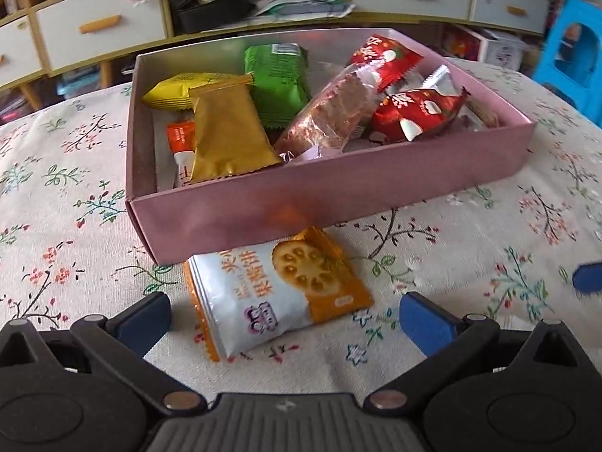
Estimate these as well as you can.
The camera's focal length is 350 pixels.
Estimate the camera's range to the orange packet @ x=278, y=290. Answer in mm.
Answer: 142 mm
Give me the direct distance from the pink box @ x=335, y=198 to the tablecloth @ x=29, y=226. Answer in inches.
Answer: 7.7 in
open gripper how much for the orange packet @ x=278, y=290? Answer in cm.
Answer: 4.1 cm
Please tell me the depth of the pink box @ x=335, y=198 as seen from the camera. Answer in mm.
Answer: 172 mm
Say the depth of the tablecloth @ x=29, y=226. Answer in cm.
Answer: 18.7 cm
